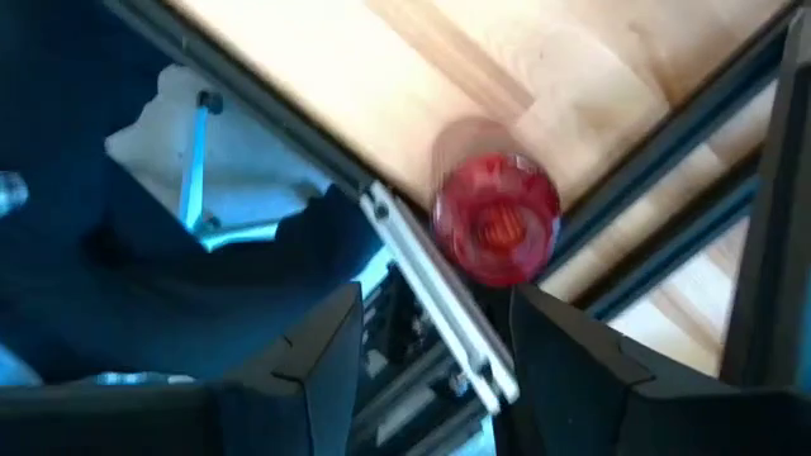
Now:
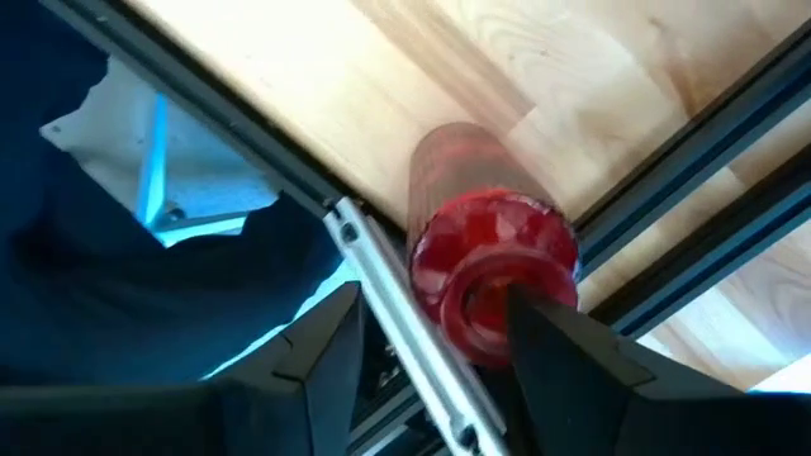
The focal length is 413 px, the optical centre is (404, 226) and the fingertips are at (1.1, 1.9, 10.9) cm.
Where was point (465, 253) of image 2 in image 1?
[472, 198]
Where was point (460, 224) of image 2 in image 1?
[468, 175]
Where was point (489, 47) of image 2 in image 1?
[498, 55]
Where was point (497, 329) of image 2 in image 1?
[497, 251]
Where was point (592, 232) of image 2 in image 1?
[589, 208]
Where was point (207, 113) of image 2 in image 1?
[264, 115]
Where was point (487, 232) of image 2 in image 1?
[489, 184]
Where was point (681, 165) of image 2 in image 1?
[665, 145]
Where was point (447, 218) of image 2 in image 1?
[459, 171]
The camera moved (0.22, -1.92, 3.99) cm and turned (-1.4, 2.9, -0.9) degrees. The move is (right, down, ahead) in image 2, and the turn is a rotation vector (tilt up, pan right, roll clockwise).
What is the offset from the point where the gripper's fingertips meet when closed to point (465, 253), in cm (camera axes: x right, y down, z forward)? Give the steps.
Same point in image 1: (472, 198)
Lens distortion: small
With the camera's turn undone = (472, 198) rotated by (1.4, -2.9, 0.9) degrees = (451, 189)
Parallax in y = 189 − 253 = -64 px
Pixels from centre = 189 − 226 = -37 px
Depth = (focal length × move down − pixels from centre × move ahead) ÷ parallax = (413 × (-1.92) − (-37) × 3.99) ÷ (-64) = (-792.96 − (-147.63)) ÷ (-64) = -645.33 ÷ (-64) = 10.1 cm
Right of the camera = (x − centre x) × depth ÷ focal length = (465 − 404) × 10.1 ÷ 413 = 1.5 cm
Down from the camera = (y − centre y) × depth ÷ focal length = (253 − 226) × 10.1 ÷ 413 = 0.7 cm
Offset = (right, down, depth) − fingertips = (1.5, 0.7, 10.1) − (1.1, 1.9, 10.9) = (0.4, -1.2, -0.8) cm
If I closed now, would that point be between the fingertips? maybe
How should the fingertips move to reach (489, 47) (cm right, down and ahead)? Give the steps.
Same point in image 1: (498, 55)
Lens distortion: small
With the camera's turn undone = (498, 55) rotated by (1.4, -2.9, 0.9) degrees = (480, 46)
Parallax in x = 480 − 489 = -9 px, too small to triangulate
Depth by eye ≈ 19.6 cm
Right of the camera = (x − centre x) × depth ÷ focal length = (489 − 404) × 19.6 ÷ 413 = 4.0 cm
Down from the camera = (y − centre y) × depth ÷ focal length = (47 − 226) × 19.6 ÷ 413 = -8.5 cm
Offset = (right, down, depth) − fingertips = (4.0, -8.5, 19.6) − (1.1, 1.9, 10.9) = (2.9, -10.4, 8.7) cm
If I closed now, would that point be between the fingertips? no
